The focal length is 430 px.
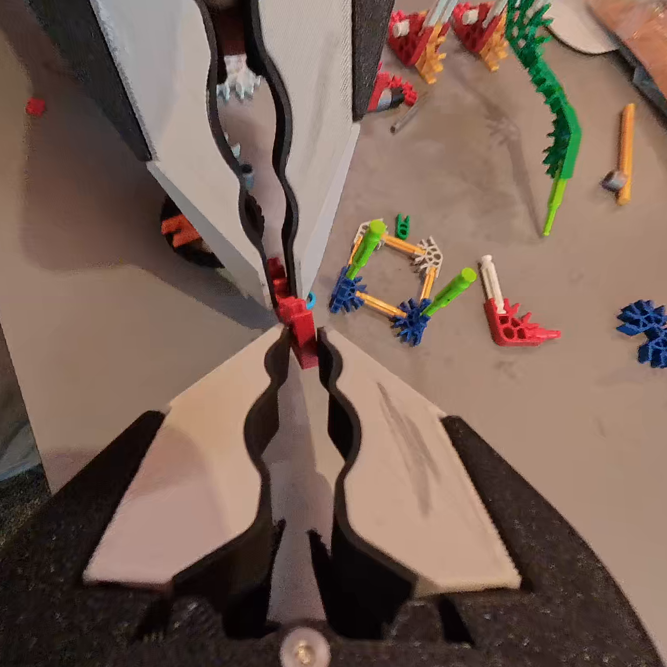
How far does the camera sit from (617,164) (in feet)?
0.99

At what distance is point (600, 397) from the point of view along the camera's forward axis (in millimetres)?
222

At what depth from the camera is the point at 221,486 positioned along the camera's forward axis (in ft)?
0.24

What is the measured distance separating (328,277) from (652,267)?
19.9 cm

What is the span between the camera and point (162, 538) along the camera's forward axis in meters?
0.06

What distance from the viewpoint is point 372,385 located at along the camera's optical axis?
0.11 meters

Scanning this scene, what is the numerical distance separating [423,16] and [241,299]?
197 mm

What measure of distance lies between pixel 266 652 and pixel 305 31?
0.452 ft

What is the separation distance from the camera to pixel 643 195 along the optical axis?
0.30m

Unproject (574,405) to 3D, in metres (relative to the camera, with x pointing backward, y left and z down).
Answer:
(-0.216, -0.115, 0.037)

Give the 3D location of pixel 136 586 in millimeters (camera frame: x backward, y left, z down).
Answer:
(-57, 29, 37)

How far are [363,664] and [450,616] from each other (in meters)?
0.02

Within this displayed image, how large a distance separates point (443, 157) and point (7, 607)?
0.880 ft

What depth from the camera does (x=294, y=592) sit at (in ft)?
0.48

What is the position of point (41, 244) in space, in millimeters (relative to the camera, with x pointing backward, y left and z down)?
(-175, 121, -35)

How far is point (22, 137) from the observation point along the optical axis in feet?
0.63

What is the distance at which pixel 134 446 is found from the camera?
0.269 ft
